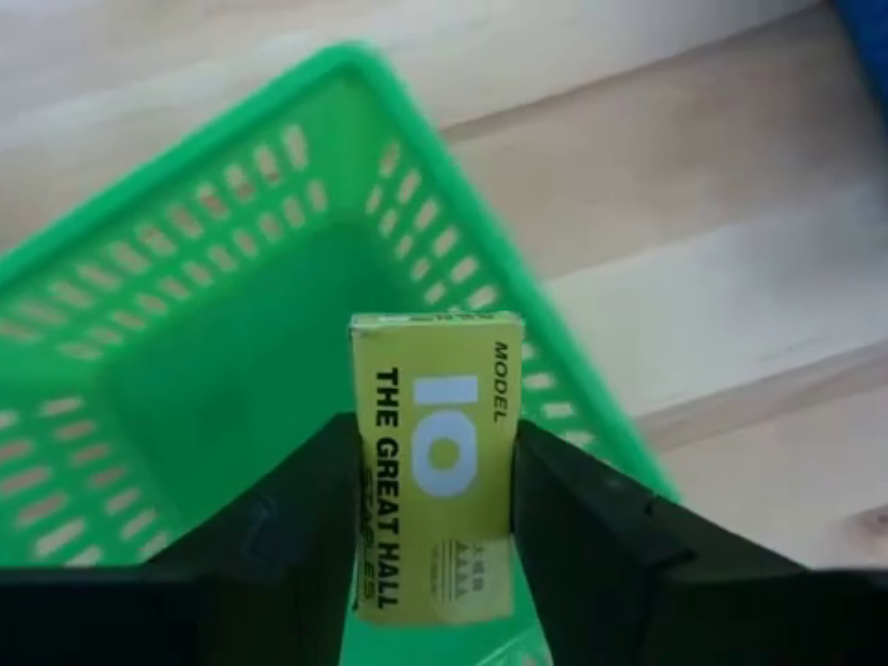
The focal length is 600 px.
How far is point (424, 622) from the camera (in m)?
0.10
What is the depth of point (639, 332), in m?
0.17
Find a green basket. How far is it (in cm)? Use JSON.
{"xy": [100, 385], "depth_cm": 16.2}
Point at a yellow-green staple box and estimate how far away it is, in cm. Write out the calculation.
Location: (433, 359)
Endpoints: (437, 315), (437, 622)
Apparent span = 622 − 315 = 307 px
Real span ≈ 5.0 cm
Depth = focal length × real span ÷ apparent span = 600 × 5.0 ÷ 307 = 9.8 cm
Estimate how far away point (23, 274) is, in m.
0.11
